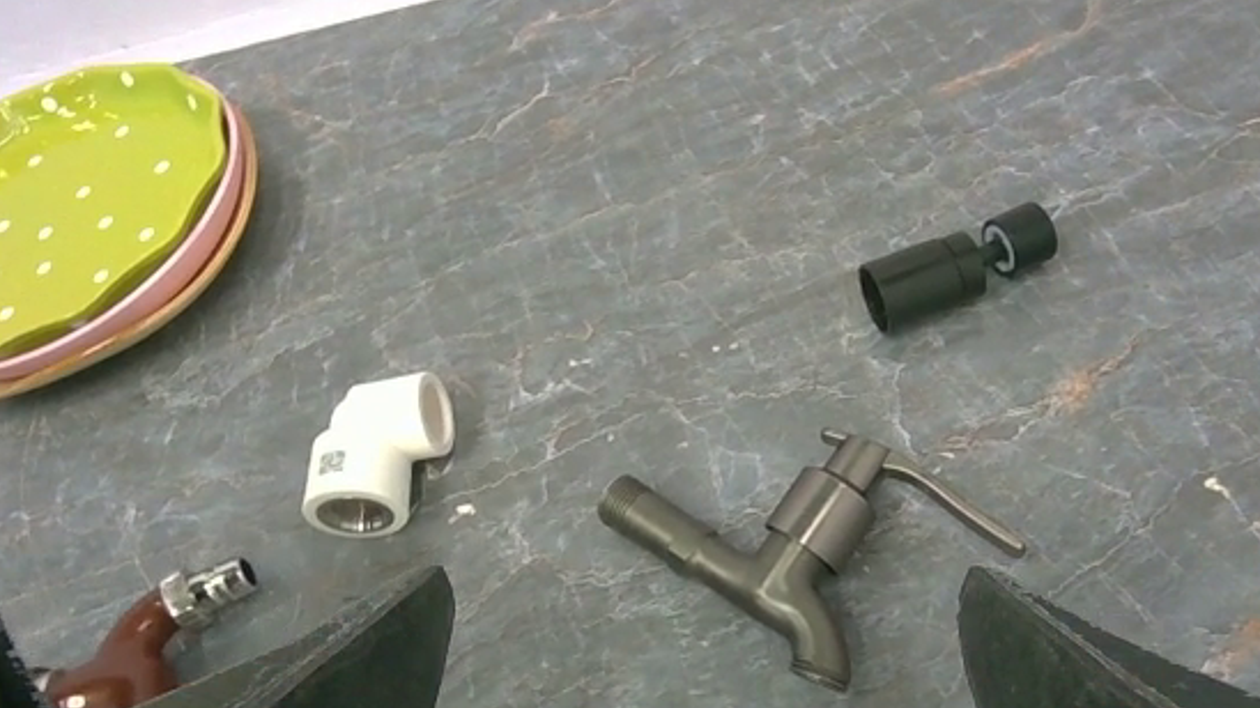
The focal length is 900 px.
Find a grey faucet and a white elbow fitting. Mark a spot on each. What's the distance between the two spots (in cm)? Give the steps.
Grey faucet: at (819, 520), depth ≈ 28.4 cm
White elbow fitting: at (389, 426), depth ≈ 33.6 cm
Difference in the image plane ≈ 15.8 cm
Depth difference = 33.6 − 28.4 = 5.2 cm
Straight-line distance = √(difference in the image plane² + depth difference²) = √(15.8² + 5.2²) = 16.6 cm
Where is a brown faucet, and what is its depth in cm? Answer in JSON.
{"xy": [129, 670], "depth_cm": 31.5}
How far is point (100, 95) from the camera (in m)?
0.480
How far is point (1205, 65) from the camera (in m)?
0.376
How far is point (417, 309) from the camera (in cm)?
40.8
